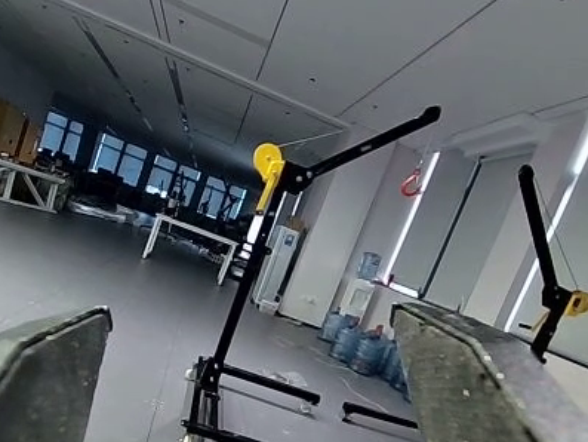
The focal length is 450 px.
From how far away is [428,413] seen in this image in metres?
0.084

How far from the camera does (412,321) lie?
93 mm

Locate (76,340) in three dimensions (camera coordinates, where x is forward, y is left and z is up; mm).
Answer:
(79, 41, -22)

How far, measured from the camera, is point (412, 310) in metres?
0.094

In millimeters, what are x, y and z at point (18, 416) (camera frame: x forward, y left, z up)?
(58, 40, -28)

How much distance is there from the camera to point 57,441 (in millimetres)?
69

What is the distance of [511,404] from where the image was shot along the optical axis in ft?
0.201

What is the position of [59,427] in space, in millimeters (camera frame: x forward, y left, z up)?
(71, 41, -36)

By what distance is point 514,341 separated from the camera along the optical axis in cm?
7.3

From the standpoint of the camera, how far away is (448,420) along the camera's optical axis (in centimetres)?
7.6

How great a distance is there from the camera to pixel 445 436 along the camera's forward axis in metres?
0.077

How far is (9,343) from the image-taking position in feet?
0.208
